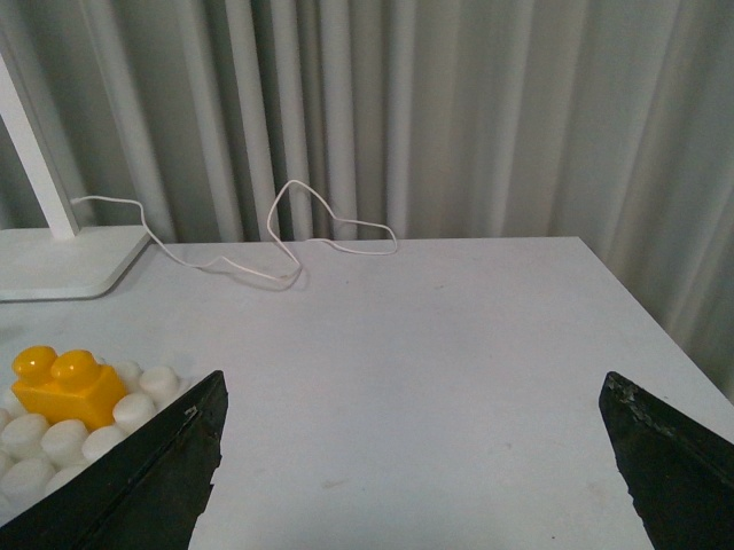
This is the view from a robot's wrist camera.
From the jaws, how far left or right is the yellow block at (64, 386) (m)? left: 0.212 m
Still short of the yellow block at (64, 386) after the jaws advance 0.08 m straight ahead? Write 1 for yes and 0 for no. 1
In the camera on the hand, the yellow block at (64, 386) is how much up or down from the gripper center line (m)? down: 0.145 m
